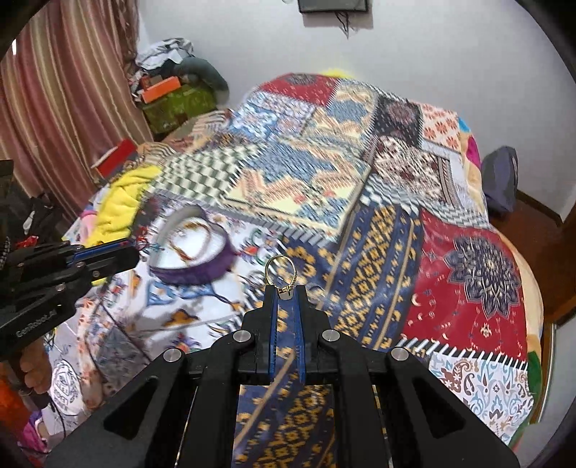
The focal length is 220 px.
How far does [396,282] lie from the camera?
202 millimetres

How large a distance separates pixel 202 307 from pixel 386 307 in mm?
187

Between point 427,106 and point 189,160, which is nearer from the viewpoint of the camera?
point 189,160

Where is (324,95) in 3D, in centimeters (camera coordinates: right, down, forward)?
(13.6, -44.5, 58.1)

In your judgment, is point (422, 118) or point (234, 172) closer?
point (234, 172)

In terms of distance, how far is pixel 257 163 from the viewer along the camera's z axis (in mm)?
319

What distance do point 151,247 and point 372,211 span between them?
0.874ft

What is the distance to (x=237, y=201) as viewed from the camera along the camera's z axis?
0.295 metres

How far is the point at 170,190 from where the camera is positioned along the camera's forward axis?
1.106ft

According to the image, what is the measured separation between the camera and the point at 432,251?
0.201 meters

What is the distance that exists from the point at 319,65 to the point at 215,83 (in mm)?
802

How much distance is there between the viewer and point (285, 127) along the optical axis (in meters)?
0.563

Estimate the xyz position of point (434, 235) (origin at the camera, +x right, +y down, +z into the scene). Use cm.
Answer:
(17.3, -0.2, 20.7)

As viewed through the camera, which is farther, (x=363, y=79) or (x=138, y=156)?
(x=363, y=79)

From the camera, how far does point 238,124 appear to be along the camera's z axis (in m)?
0.538

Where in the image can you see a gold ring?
(281, 270)

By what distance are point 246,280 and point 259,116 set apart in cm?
50.7

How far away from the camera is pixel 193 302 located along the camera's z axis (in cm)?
22.1
